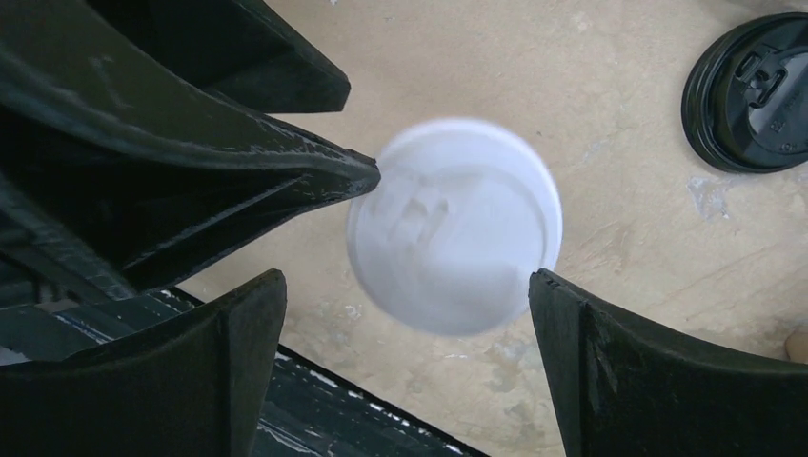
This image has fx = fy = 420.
**Question:** Moving forward 7 centimetres along where it's aimed, does the hand stay short of the black round plastic lid near x=744, y=99?
A: Yes B: No
**Answer:** A

**Question:** Distance from the end of the fingers to the white round plastic lid near x=455, y=224, please.
A: 0.6 centimetres B: 5.8 centimetres C: 2.7 centimetres D: 1.3 centimetres
**Answer:** C

**Question:** Give the horizontal offset in the image from the fingertips to the black round plastic lid near x=744, y=99.
A: 18.8 centimetres to the right B: 18.8 centimetres to the left
**Answer:** A

